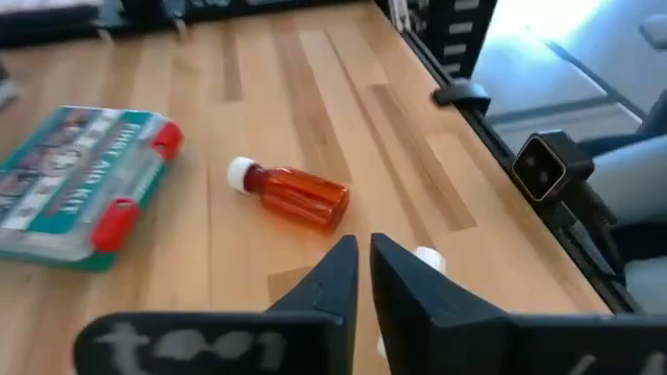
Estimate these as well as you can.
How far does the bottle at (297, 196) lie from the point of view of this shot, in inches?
Approx. 11.0 in
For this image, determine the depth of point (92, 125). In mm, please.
Approx. 302 mm
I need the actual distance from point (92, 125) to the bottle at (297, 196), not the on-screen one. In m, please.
Approx. 0.200 m
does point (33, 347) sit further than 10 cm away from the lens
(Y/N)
Y
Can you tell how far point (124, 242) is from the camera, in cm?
Approx. 28.0 cm
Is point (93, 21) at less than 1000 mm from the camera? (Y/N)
Y
